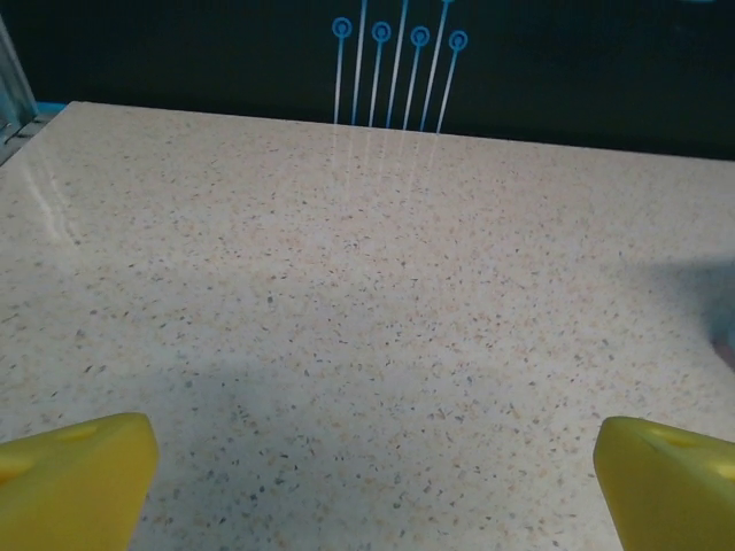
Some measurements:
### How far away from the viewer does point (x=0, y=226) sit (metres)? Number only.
0.296

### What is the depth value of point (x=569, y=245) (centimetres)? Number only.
35.0

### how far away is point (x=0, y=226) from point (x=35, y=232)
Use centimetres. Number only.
2.3

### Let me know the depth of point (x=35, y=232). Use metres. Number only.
0.296

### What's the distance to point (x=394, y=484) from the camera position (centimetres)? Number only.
20.3

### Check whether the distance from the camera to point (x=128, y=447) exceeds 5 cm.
Yes.

